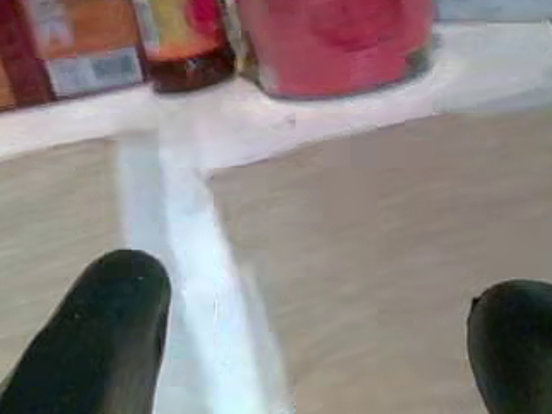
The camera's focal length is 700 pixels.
<question>Depth-wise, how much farther is point (x=327, y=404) than point (x=96, y=295) (m)? A rough figure will do. Leave out the unit.</question>
<answer>0.08</answer>
<question>camera to point (x=17, y=194) distance pls
Measure in m. A rough figure will do. Leave out the unit.</question>
<answer>0.34</answer>
<question>Is the camera more than 0.11 m away from point (x=29, y=365)?</question>
<answer>no</answer>
<question>Tell me which of point (x=76, y=399) and point (x=277, y=349) is more distant from the lens.</question>
<answer>point (x=277, y=349)</answer>
<question>What's the distance from my viewpoint to point (x=12, y=11) (m)? A rough figure will do. Leave out the unit.</question>
<answer>0.47</answer>
